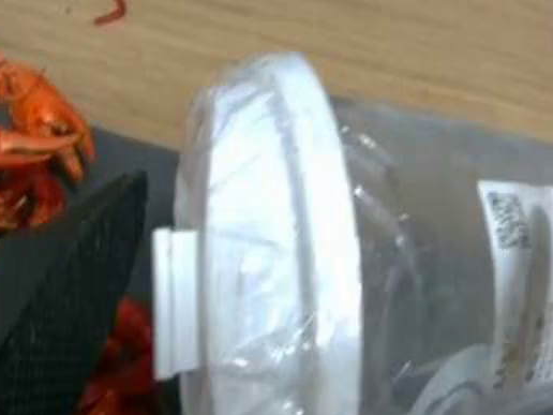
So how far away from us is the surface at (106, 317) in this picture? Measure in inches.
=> The camera is 4.2in from the surface at (106, 317).
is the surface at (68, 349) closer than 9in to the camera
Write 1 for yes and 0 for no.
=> 1
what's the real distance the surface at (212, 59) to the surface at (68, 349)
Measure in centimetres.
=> approx 18.8cm
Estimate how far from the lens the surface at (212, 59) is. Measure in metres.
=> I'd estimate 0.265m.
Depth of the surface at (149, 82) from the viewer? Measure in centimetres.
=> Close to 24.9cm.
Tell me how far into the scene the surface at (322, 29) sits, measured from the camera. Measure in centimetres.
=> Estimated at 29.0cm.
